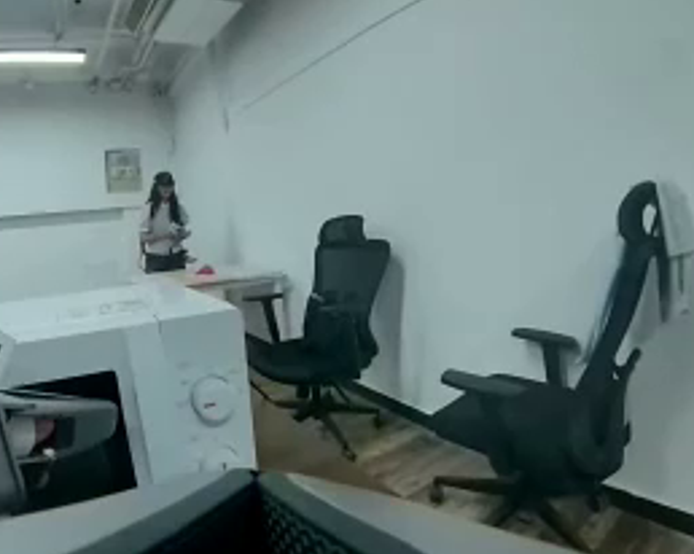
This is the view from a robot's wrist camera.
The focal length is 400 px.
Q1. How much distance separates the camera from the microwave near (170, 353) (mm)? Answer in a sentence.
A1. The camera sees the microwave near (170, 353) at a depth of 346 mm.

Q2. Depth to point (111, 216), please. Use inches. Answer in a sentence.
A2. The camera is separated from point (111, 216) by 182.6 in.

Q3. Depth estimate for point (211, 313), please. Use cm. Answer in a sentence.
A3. The distance from the camera to point (211, 313) is 36.7 cm.

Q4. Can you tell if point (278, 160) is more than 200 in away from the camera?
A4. no

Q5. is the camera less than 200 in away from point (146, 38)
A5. yes

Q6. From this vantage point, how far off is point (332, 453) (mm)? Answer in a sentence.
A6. The range from the camera to point (332, 453) is 597 mm.

